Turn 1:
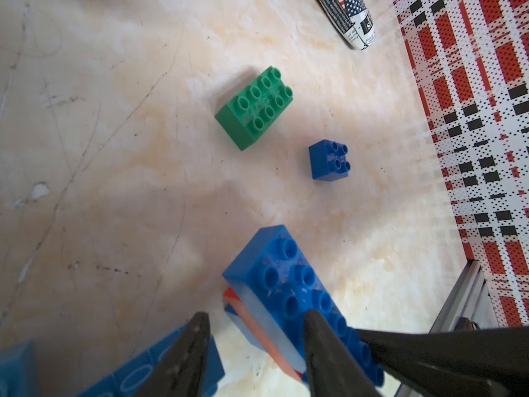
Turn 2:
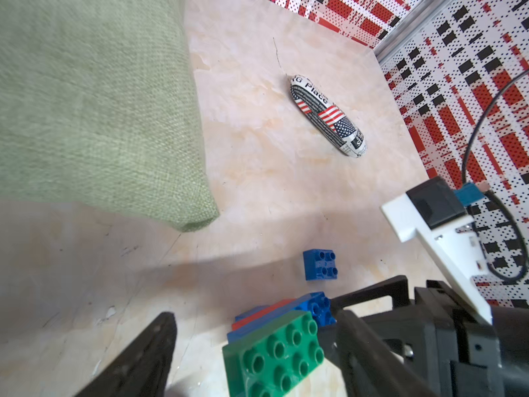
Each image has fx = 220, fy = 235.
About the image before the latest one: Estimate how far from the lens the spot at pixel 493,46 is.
It's roughly 0.450 metres from the lens.
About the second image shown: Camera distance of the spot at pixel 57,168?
Approximately 0.092 metres.
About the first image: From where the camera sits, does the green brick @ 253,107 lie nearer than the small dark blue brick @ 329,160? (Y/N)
Y
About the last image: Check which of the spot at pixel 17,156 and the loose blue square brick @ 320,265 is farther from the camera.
The loose blue square brick @ 320,265 is more distant.
